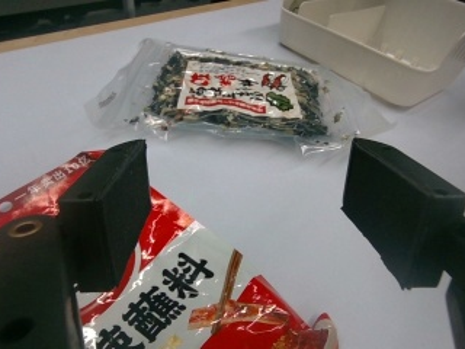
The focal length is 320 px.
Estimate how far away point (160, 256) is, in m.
0.196
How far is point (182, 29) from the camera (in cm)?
46.0
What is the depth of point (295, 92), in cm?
33.8
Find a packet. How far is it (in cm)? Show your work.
Pixel: (231, 95)
Edge pixels: (110, 81), (367, 122)
Size in pixels = √((367 - 110)² + (122 - 81)²) = 260 px
Real size ≈ 26.2 cm
Depth = focal length × real size / size in pixels = 320 × 26.2 / 260 = 32.2 cm
